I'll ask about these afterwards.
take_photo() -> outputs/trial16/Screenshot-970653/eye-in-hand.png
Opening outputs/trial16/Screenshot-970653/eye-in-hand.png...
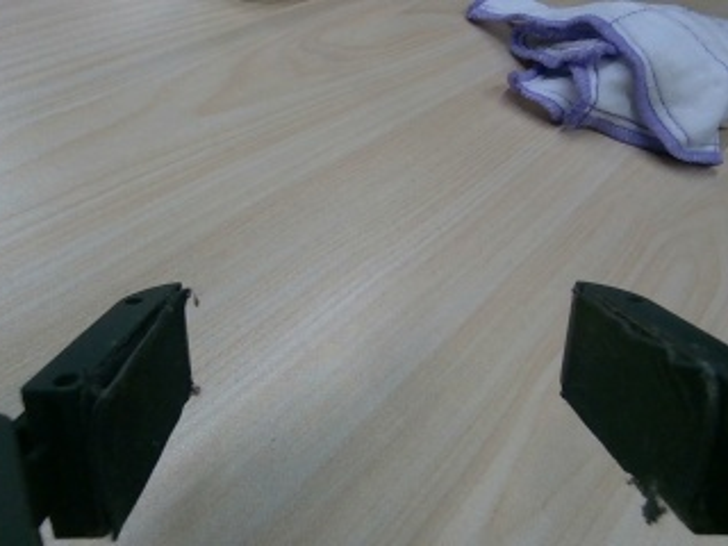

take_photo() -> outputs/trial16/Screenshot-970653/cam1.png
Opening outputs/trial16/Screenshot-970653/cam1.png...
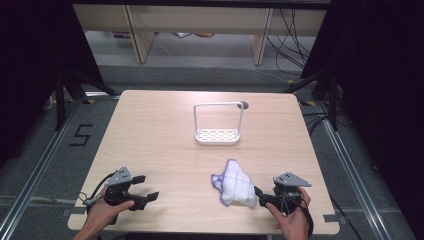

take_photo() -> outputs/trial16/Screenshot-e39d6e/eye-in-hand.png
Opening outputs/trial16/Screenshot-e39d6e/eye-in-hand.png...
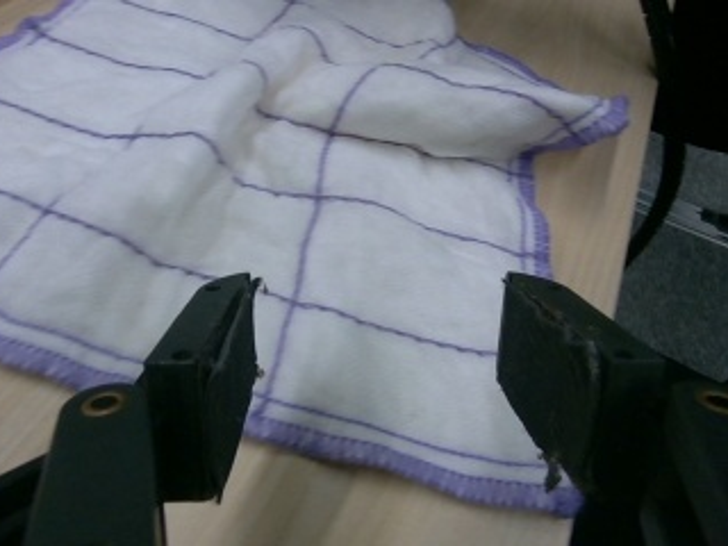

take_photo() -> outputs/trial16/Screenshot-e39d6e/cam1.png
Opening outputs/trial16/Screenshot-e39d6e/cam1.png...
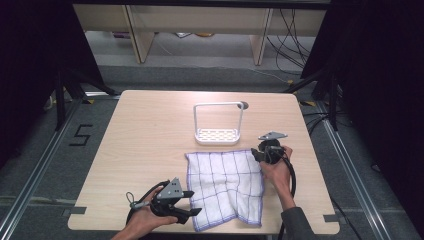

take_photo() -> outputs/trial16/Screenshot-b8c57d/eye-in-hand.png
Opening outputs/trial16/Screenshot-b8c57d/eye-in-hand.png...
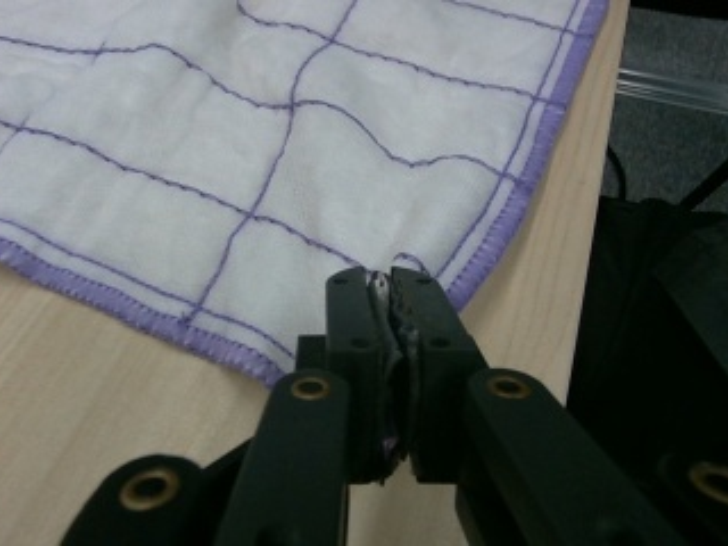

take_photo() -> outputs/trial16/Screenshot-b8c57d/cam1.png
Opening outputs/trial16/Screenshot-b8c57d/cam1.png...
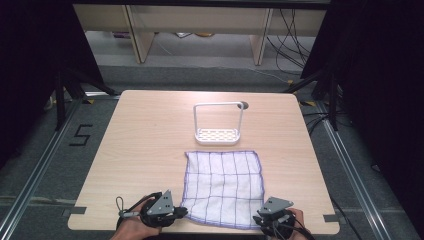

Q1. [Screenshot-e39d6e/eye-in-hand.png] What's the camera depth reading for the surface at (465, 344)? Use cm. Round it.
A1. The surface at (465, 344) sits about 16 centimeters away.

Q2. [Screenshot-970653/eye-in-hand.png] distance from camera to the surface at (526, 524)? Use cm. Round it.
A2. Around 13 centimeters.

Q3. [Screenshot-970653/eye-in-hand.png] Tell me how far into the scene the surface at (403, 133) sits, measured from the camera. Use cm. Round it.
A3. Looks like 22 centimeters.

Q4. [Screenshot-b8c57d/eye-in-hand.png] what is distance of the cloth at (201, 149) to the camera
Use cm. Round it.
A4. It's roughly 16 centimeters from the lens.

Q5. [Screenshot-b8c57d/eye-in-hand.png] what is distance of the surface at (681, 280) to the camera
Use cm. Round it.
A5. I'd say 24 centimeters.

